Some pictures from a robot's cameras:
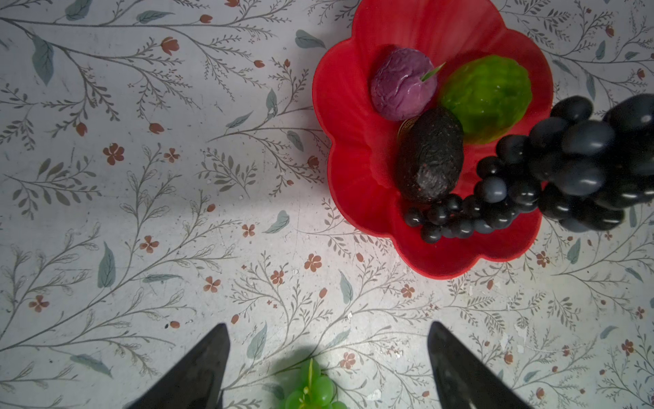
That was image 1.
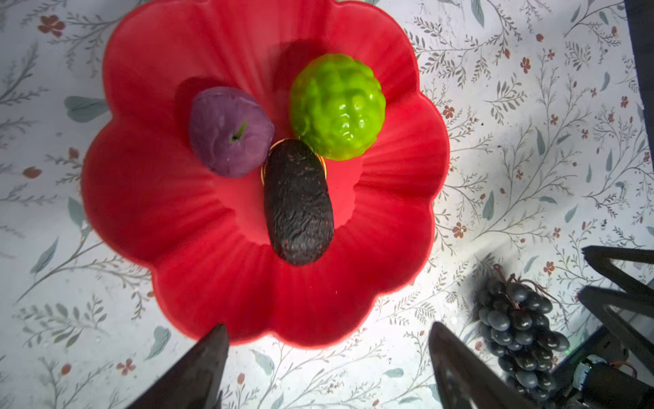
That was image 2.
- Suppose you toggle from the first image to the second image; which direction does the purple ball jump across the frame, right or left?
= left
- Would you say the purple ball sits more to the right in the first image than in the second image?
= yes
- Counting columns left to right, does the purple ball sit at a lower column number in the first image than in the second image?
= no
